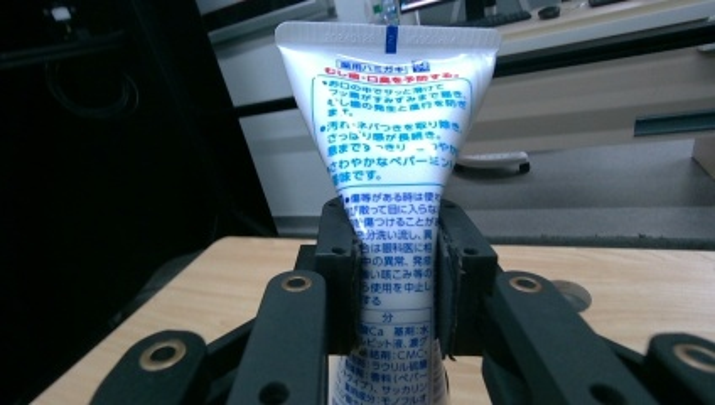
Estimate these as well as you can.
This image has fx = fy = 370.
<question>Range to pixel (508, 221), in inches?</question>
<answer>around 59.9 in</answer>
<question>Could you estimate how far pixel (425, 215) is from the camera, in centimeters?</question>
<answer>around 8.9 cm</answer>
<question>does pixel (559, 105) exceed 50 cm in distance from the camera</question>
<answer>yes</answer>
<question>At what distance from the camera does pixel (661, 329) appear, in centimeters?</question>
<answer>around 31.2 cm</answer>
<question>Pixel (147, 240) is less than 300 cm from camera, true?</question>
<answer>yes</answer>
